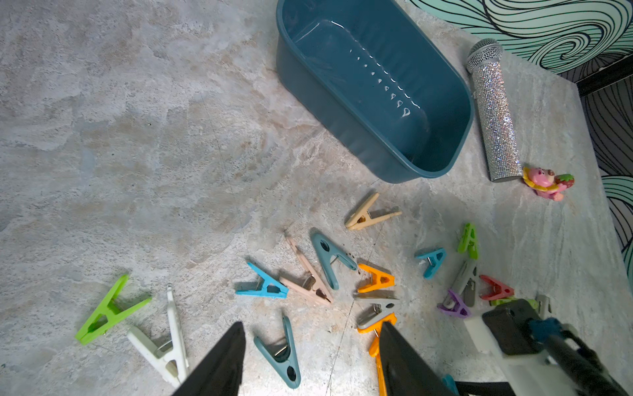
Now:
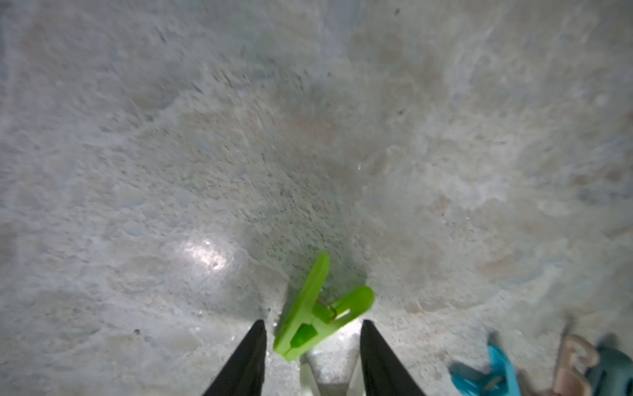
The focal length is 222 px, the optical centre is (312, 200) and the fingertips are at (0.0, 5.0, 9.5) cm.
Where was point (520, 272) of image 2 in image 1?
[239, 222]
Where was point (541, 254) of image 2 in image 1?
[244, 209]
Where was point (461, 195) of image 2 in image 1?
[183, 203]
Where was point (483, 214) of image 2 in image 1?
[200, 205]
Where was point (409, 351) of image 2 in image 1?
[203, 290]
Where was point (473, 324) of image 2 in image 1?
[232, 257]
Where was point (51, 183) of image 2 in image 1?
out of view
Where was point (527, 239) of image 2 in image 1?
[231, 206]
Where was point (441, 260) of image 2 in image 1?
[192, 234]
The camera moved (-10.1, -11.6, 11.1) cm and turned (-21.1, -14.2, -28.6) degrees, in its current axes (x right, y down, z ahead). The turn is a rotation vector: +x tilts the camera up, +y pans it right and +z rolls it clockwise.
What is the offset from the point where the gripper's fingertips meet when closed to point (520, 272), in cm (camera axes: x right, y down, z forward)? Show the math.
Same point in image 1: (239, 222)
Lens distortion: small
With the camera's turn undone = (239, 222) rotated by (21.1, 14.2, 28.6) degrees = (311, 118)
Disparity in x = 311 − 520 = -209 px
Pixels from centre = 311 − 312 = -1 px
Depth = (focal length × move right − pixels from centre × move ahead) ÷ disparity = (222 × (-10.1) − (-1) × 11.1) ÷ (-209) = (-2242.2 − (-11.1)) ÷ (-209) = -2231.1 ÷ (-209) = 10.7 cm
Right of the camera ≈ 10.1 cm
Down from the camera ≈ 3.2 cm
Offset = (right, down, depth) − fingertips = (10.1, 3.2, 10.7) − (0.0, 5.0, 9.5) = (10.1, -1.8, 1.2) cm
Is that point where the fingertips would close? no
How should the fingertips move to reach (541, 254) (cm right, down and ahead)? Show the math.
Same point in image 1: (244, 209)
Lens distortion: small
With the camera's turn undone = (244, 209) rotated by (21.1, 14.2, 28.6) degrees = (321, 107)
Disparity in x = 321 − 541 = -220 px
Pixels from centre = 321 − 312 = 9 px
Depth = (focal length × move right − pixels from centre × move ahead) ÷ disparity = (222 × (-10.1) − 9 × 11.1) ÷ (-220) = (-2242.2 − 99.9) ÷ (-220) = -2342.1 ÷ (-220) = 10.6 cm
Right of the camera ≈ 11.0 cm
Down from the camera ≈ 2.4 cm
Offset = (right, down, depth) − fingertips = (11.0, 2.4, 10.6) − (0.0, 5.0, 9.5) = (11.0, -2.6, 1.1) cm
Is that point where the fingertips would close? no
